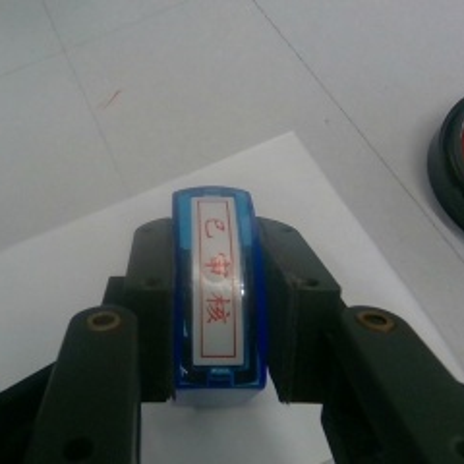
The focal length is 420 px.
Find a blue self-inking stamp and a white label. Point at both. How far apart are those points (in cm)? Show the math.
Blue self-inking stamp: pixel (219, 343), depth: about 8.3 cm
White label: pixel (217, 254), depth: about 8.6 cm
Gap across the image: about 1.7 cm
Depth gap = 8.6 - 8.3 = 0.3 cm
Straight-line distance = sqrt(gap across the image^2 + depth gap^2) = sqrt(1.7^2 + 0.3^2) = 1.7 cm
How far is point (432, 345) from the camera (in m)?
0.128
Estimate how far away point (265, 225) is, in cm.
10.0
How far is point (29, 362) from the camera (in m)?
0.141
